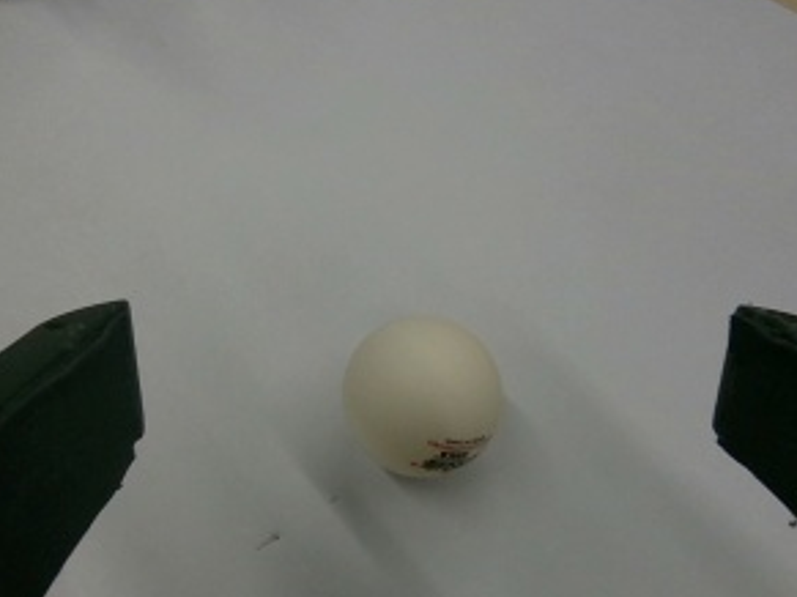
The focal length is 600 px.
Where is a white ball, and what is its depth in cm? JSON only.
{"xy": [423, 390], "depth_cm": 13.5}
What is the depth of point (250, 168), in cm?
21.5
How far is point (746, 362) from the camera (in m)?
0.08
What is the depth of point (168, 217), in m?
0.20
